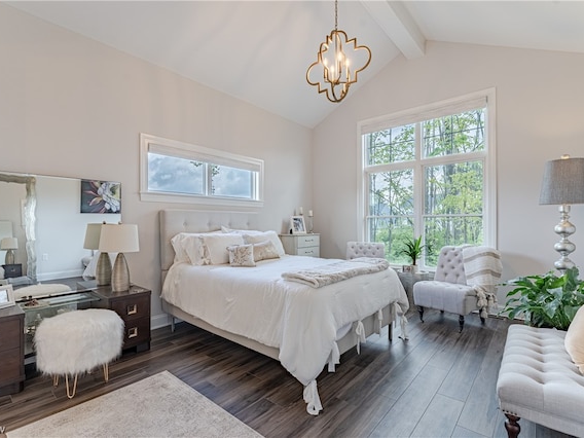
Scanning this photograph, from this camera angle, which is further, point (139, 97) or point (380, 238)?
point (380, 238)

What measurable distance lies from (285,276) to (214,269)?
0.94m

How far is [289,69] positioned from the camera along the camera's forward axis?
173 inches

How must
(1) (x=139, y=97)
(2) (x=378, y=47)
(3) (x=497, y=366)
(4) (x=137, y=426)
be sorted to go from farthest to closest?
(2) (x=378, y=47)
(1) (x=139, y=97)
(3) (x=497, y=366)
(4) (x=137, y=426)

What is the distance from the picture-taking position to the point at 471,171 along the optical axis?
436cm

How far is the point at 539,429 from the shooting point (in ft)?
6.10

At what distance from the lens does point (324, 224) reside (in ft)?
19.2

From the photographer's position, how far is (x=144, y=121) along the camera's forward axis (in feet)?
11.1

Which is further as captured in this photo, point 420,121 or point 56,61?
point 420,121

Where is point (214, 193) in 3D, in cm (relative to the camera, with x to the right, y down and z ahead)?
(-113, -36, 422)

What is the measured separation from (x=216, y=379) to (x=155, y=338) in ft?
3.85

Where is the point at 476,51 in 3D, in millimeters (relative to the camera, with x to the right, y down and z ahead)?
(2544, -2308, 4176)

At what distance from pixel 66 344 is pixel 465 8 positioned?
16.8 ft

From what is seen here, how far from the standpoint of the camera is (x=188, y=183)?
3930 millimetres

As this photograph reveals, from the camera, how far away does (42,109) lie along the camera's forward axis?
8.70ft

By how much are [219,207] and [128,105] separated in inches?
66.4

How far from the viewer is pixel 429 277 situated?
15.0 ft

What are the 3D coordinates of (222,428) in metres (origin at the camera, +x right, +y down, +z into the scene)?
(-0.43, 1.29, 1.80)

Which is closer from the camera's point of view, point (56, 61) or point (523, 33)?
point (56, 61)

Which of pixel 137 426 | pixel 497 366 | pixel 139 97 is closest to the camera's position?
pixel 137 426

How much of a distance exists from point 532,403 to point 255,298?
1.77 metres

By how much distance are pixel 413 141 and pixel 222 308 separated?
404cm

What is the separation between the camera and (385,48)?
4.72 m
